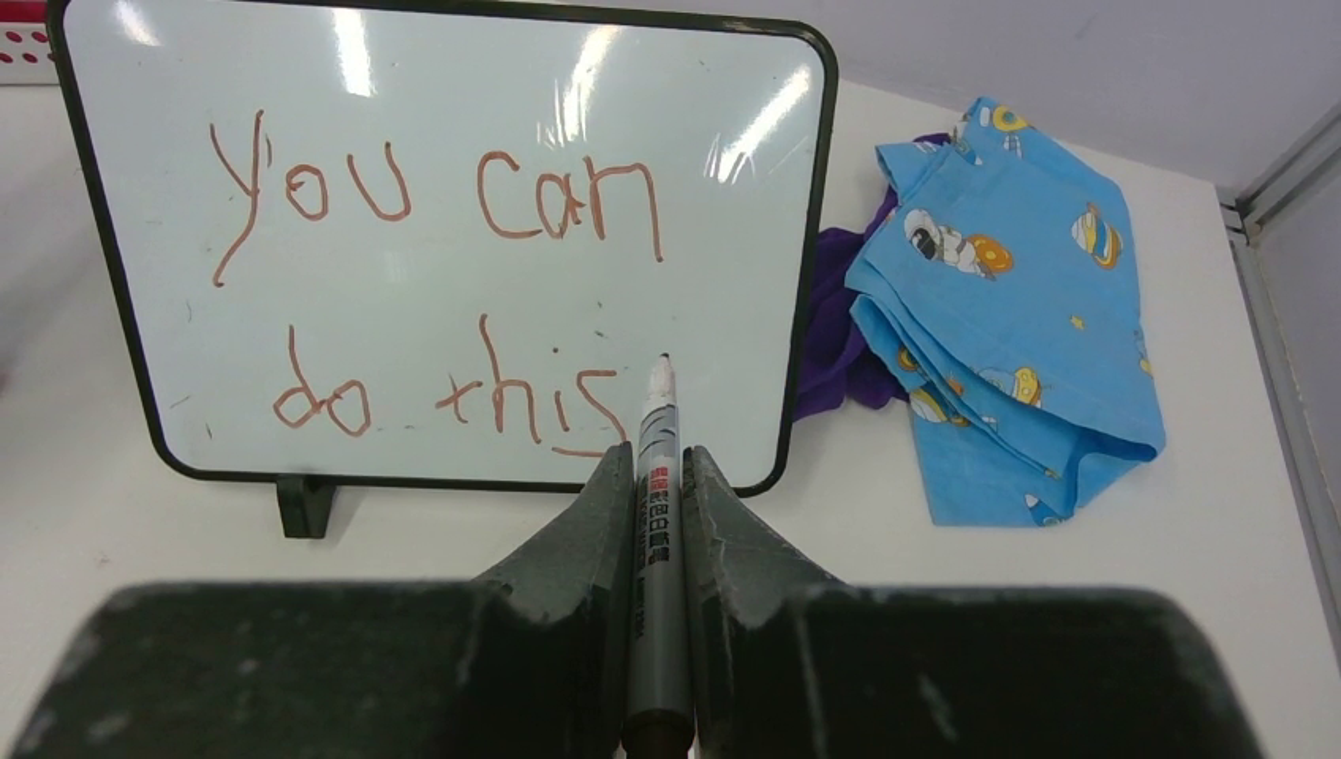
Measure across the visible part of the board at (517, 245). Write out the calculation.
Actual span ~ 29.6 cm
Edges: (102, 235), (810, 253)
Span in pixels = sqrt((810 - 102)**2 + (253 - 235)**2) = 708 px
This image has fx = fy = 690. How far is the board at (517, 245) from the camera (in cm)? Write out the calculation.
Depth = focal length * actual span / span in pixels = 690 * 29.6 / 708 = 28.8 cm
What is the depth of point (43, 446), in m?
0.345
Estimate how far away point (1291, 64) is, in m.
0.518
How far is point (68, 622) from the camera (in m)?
0.303
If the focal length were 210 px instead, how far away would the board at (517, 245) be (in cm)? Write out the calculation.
Depth = focal length * actual span / span in pixels = 210 * 29.6 / 708 = 8.8 cm
